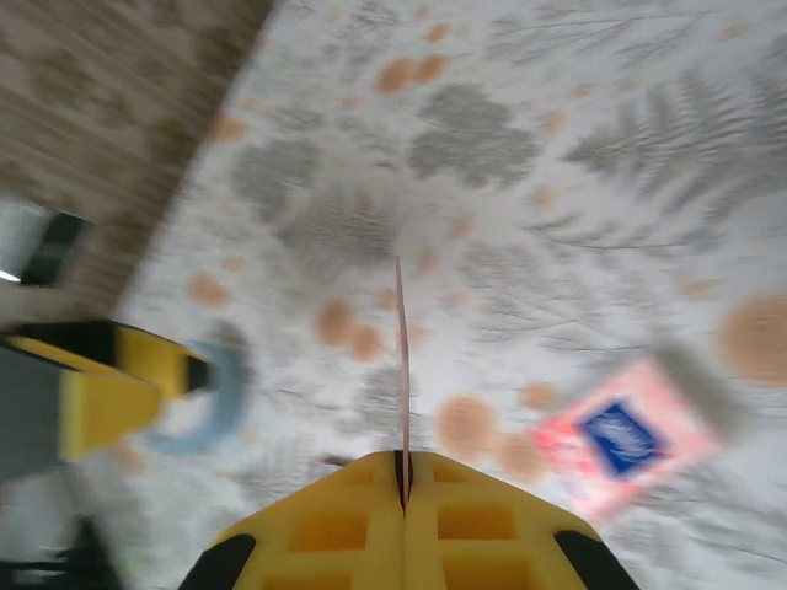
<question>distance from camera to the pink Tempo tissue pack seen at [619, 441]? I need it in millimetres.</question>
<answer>233 millimetres</answer>
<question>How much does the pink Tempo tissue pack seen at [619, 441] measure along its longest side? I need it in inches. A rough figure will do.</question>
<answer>3 inches</answer>
